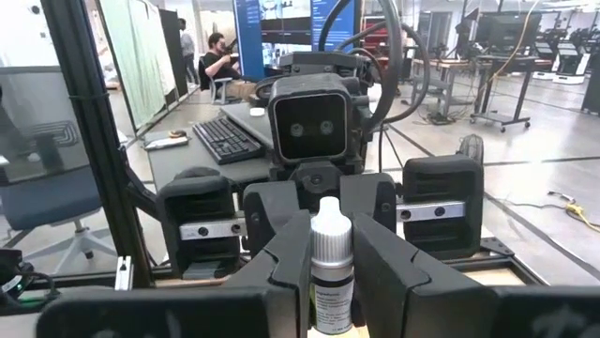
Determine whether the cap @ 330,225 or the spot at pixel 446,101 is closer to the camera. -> cap @ 330,225
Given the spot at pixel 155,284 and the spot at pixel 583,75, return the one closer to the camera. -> spot at pixel 155,284
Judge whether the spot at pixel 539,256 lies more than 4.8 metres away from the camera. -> no
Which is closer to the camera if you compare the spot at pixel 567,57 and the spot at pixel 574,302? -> spot at pixel 574,302
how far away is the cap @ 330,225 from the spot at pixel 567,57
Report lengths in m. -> 5.73
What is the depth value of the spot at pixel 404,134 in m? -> 4.06
